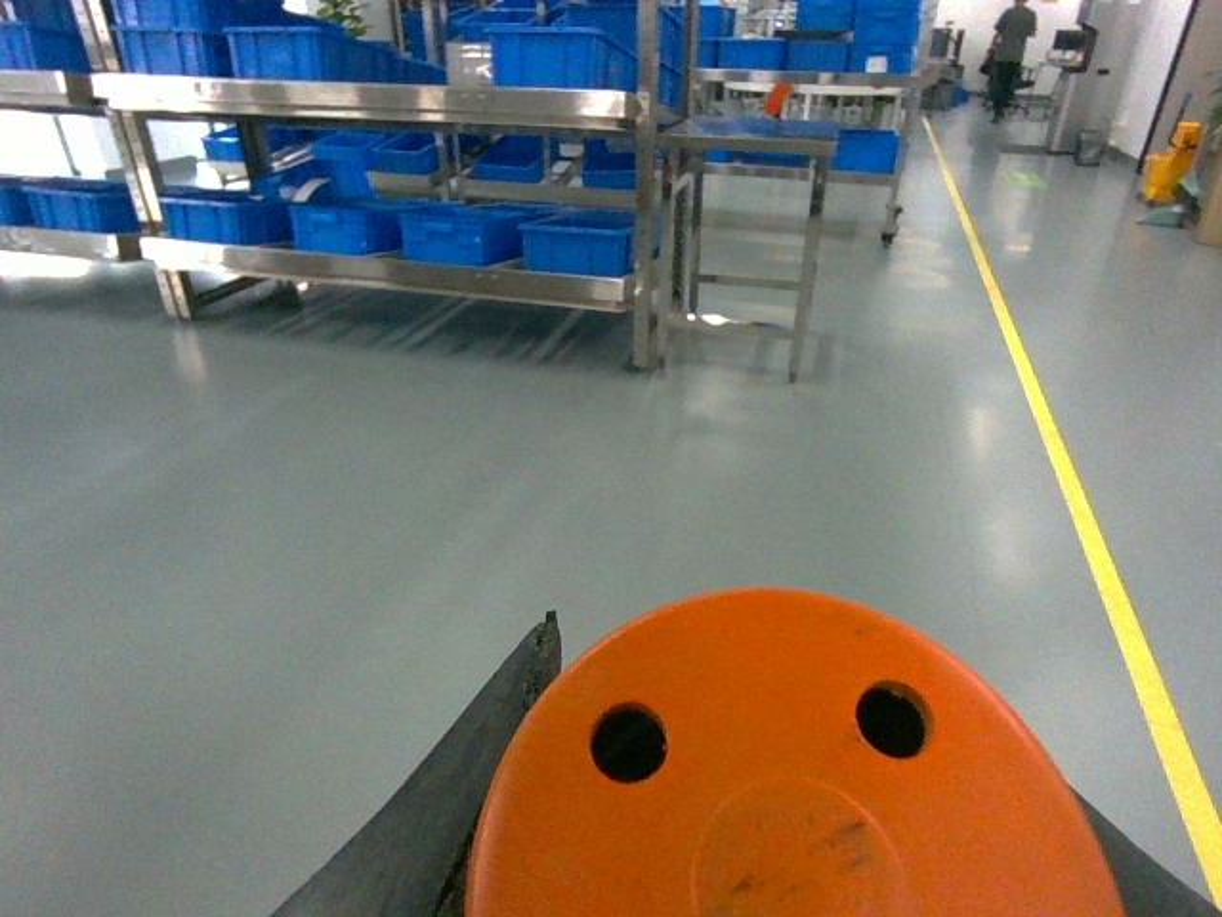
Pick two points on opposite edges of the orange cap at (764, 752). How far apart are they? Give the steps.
Real span ≈ 5.3 cm
Endpoints: (506, 752), (1047, 752)
Apparent span = 1047 - 506 = 541 px
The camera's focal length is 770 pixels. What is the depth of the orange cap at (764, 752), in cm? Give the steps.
Depth = focal length · real span / apparent span = 770 · 5.3 / 541 = 7.5 cm
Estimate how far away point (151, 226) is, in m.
2.90
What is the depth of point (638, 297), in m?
2.60
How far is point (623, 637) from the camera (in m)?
0.07
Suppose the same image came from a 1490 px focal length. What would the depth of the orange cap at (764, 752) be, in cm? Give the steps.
Depth = focal length · real span / apparent span = 1490 · 5.3 / 541 = 14.6 cm
